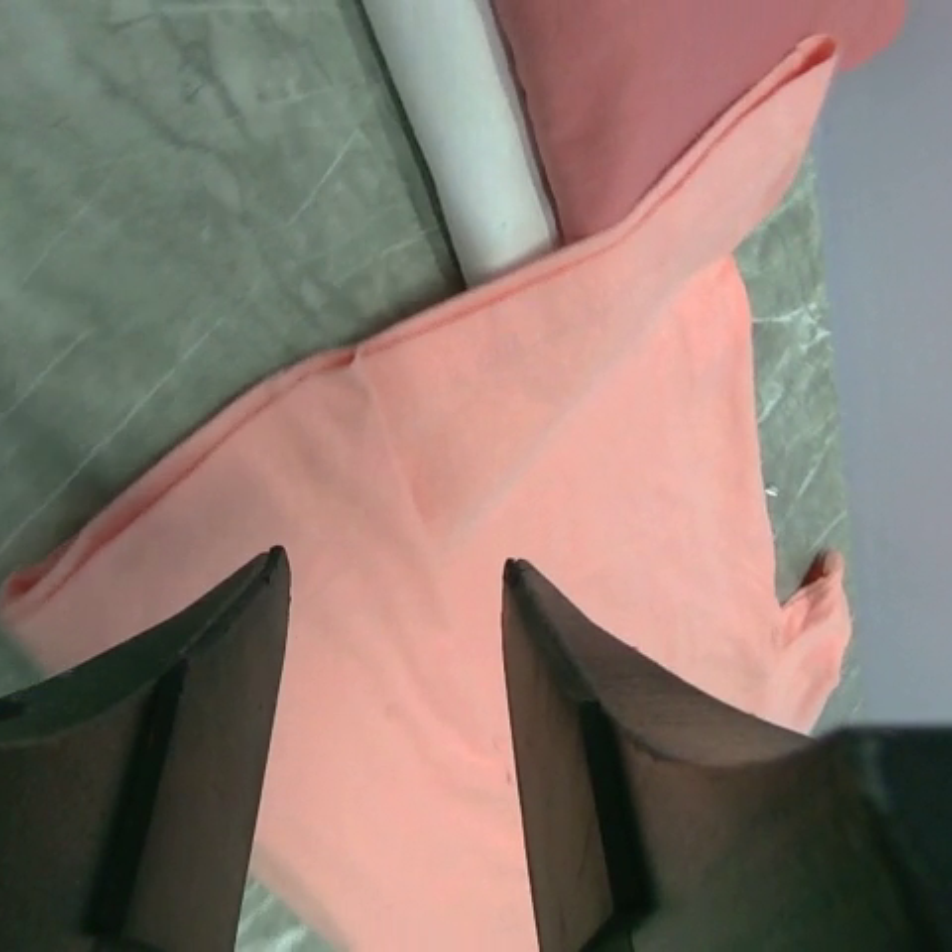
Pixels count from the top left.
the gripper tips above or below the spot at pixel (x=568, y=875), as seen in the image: above
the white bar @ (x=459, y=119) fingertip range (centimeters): 13.3
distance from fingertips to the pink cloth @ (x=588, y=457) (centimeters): 20.8
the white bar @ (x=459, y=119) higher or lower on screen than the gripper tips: higher
